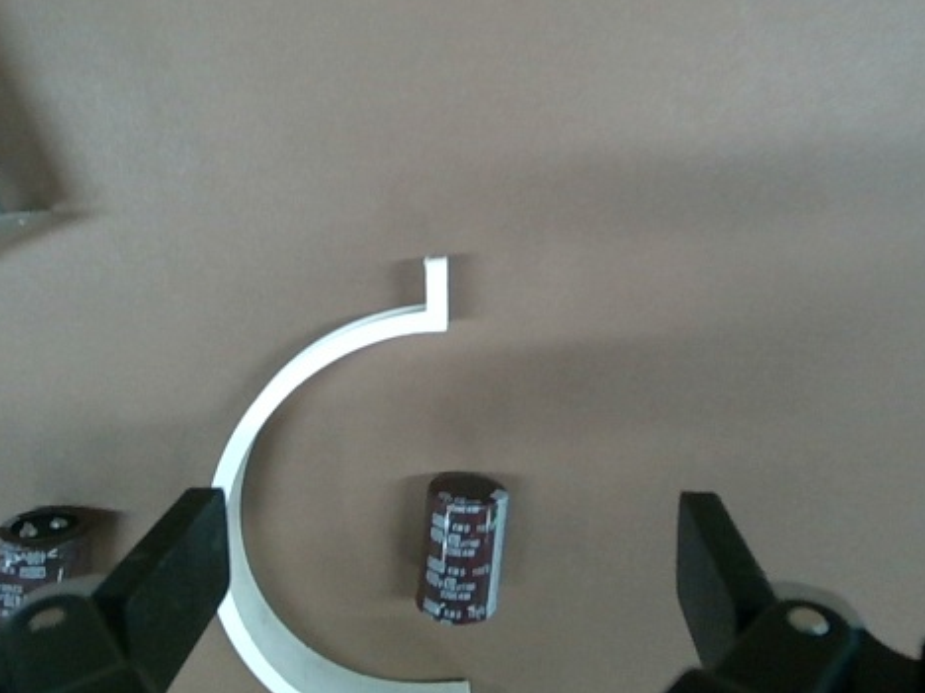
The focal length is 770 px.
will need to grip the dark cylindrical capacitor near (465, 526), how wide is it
approximately 2.7 cm

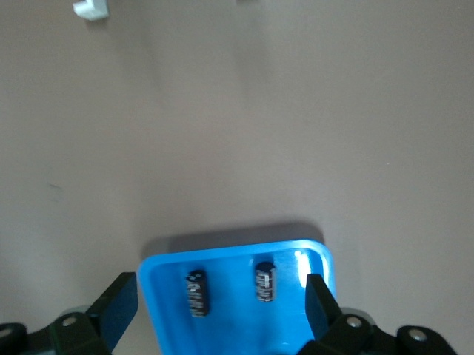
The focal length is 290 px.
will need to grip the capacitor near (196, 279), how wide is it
approximately 2.8 cm

